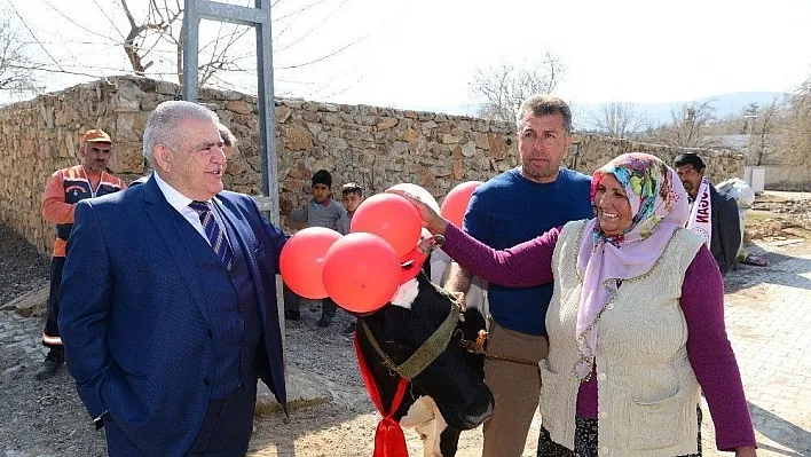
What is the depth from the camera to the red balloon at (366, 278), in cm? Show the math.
Edge pixels: (360, 232), (360, 314)
Physical size parallel to the image plane ≈ 26.4 cm
Size in the image = 314 − 232 = 82 px
Focal length ≈ 600 px
Depth = focal length × physical size / size in the image = 600 × 26.4 / 82 = 193.2 cm
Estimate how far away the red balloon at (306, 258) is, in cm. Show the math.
Edge pixels: (310, 227), (310, 299)
Physical size parallel to the image plane ≈ 25.9 cm
Size in the image = 299 − 227 = 72 px
Depth = focal length × physical size / size in the image = 600 × 25.9 / 72 = 215.8 cm
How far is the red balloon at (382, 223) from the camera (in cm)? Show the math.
Edge pixels: (357, 207), (418, 242)
Physical size parallel to the image plane ≈ 24.9 cm
Size in the image = √((418 − 357)² + (242 − 207)²) = 70 px
Depth = focal length × physical size / size in the image = 600 × 24.9 / 70 = 213.4 cm
